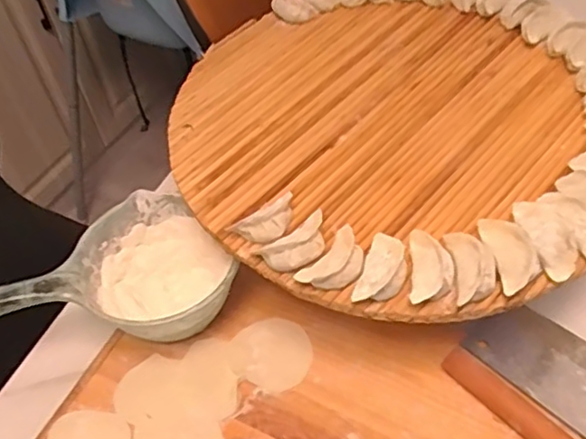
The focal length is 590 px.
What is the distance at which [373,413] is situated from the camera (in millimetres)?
540

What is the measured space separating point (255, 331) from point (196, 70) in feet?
0.985

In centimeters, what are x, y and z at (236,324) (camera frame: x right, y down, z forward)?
(-5.8, 10.8, 59.8)

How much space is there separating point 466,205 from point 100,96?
1.278 metres

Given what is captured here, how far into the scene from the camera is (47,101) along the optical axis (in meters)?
1.446

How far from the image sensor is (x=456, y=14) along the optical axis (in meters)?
0.703

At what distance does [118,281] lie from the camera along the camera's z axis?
23.75 inches

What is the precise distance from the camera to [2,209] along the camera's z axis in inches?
33.95

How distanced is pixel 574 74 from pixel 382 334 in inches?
12.91

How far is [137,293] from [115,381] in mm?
91

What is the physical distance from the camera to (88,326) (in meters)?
0.619

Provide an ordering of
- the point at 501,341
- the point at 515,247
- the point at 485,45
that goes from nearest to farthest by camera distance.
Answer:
the point at 515,247, the point at 501,341, the point at 485,45

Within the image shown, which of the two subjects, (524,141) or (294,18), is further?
(294,18)

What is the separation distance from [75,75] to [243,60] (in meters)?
0.838

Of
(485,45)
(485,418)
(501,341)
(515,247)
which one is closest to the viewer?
(515,247)

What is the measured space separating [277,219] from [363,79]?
21.5 cm

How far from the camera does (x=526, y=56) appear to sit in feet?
2.101

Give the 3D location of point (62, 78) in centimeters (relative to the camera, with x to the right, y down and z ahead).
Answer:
(-56.0, -34.3, 144.8)

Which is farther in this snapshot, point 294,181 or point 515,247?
point 294,181

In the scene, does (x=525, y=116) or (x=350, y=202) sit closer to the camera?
(x=350, y=202)

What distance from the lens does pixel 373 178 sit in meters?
0.550

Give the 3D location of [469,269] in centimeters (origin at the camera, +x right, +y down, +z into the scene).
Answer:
(13.6, 3.9, 45.7)

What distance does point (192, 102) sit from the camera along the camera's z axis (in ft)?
2.080
